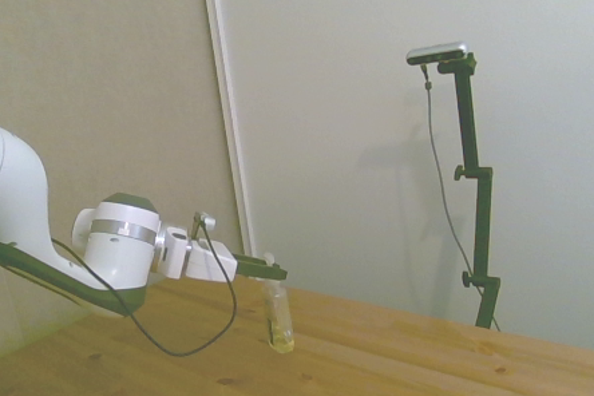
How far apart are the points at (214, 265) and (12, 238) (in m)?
0.30
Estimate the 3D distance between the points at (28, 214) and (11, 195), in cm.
3.3
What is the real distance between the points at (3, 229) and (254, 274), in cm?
41.4
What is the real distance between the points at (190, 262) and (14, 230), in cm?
28.2
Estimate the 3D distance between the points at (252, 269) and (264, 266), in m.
0.02
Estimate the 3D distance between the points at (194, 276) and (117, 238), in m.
0.14
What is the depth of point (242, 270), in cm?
87.4
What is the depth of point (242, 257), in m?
0.94
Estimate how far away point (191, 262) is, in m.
0.81
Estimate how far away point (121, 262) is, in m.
0.73
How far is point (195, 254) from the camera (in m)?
0.81
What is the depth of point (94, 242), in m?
0.75
